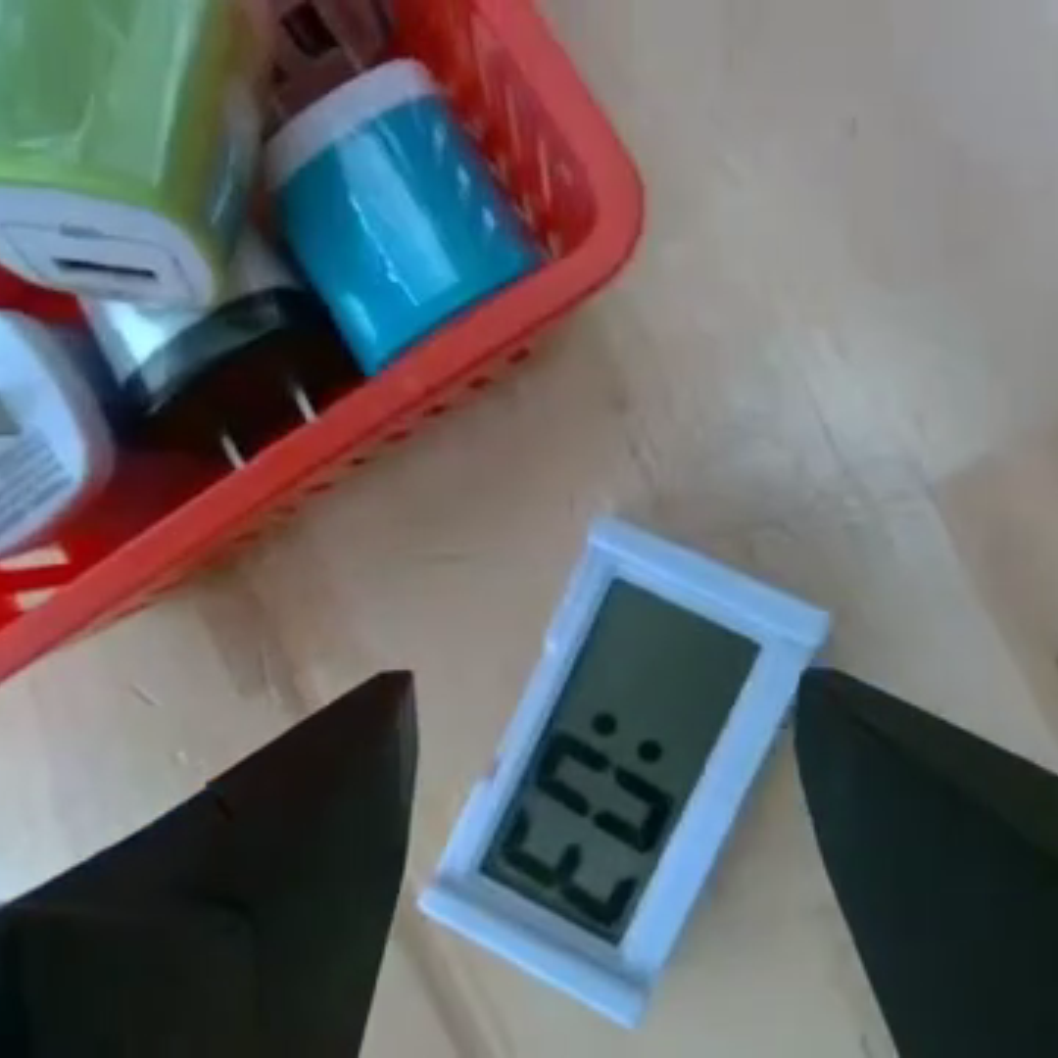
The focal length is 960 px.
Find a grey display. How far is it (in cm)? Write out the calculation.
Position in the image: (665, 665)
Edge pixels: (545, 907), (687, 613)
Size in the image = sqrt((687 - 545)^2 + (907 - 613)^2) = 326 px
Physical size: about 4.3 cm
Distance = focal length * physical size / size in the image = 960 * 4.3 / 326 = 12.7 cm
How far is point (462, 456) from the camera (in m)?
0.145
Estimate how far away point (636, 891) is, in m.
0.123
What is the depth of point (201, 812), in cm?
7.0
